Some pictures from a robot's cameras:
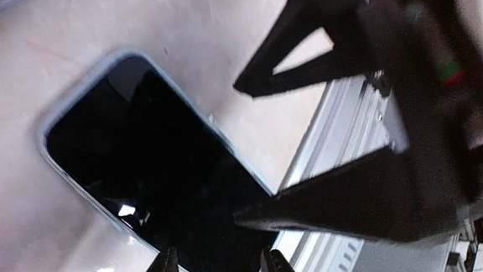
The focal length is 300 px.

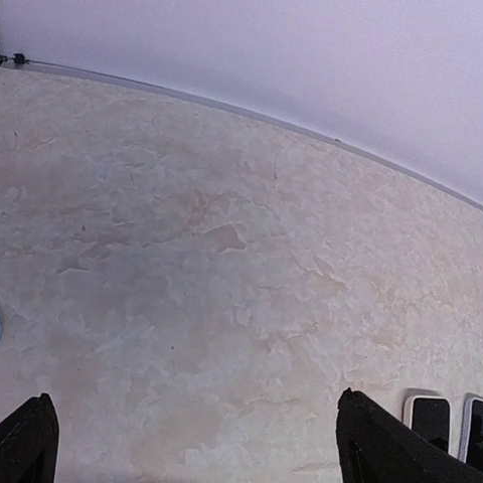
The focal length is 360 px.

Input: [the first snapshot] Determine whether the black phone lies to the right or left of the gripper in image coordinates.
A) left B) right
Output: A
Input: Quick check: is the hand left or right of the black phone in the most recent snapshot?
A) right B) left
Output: B
